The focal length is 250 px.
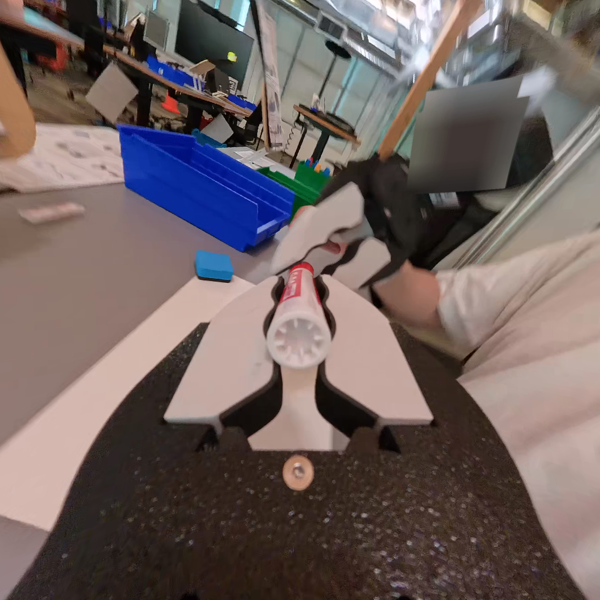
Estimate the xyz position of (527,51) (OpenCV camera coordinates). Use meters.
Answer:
(2.305, -2.523, 2.552)

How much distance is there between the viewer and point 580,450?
197mm

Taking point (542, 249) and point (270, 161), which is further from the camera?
point (270, 161)

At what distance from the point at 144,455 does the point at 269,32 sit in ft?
4.704

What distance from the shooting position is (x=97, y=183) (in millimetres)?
453

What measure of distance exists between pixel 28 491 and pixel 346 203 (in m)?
0.276

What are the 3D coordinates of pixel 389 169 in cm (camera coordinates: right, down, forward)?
(7.0, -10.2, 19.7)

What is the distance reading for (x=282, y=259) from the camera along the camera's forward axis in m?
0.172

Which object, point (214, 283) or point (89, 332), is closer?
point (89, 332)

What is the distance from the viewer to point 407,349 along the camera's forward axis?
0.271 feet

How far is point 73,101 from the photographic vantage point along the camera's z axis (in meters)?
3.010

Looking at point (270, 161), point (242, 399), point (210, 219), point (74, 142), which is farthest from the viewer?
point (270, 161)

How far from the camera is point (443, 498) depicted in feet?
0.150

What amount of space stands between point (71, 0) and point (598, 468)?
4677 mm

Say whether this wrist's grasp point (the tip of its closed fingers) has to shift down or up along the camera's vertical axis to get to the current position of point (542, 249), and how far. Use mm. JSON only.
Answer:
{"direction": "up", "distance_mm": 58}

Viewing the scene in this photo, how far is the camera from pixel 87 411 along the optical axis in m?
0.196

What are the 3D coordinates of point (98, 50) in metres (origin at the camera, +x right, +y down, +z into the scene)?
(-2.244, -2.777, 2.805)

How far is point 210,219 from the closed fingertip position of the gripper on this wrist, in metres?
0.388

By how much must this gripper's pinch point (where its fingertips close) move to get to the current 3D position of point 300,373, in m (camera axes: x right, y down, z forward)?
(0.001, 0.102, 0.169)

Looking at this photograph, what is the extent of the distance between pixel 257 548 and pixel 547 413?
0.996 ft

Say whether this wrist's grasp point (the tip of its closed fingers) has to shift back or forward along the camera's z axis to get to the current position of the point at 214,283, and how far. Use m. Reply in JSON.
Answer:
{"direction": "forward", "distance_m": 0.235}

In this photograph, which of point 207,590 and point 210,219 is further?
point 210,219

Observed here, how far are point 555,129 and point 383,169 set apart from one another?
451.7cm

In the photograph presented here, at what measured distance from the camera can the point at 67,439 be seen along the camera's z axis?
17.9 centimetres

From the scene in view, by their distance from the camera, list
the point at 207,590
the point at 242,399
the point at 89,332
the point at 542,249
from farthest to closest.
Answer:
the point at 542,249 > the point at 89,332 > the point at 242,399 > the point at 207,590

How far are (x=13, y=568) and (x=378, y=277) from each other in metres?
0.276

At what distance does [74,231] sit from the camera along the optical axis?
0.341 meters
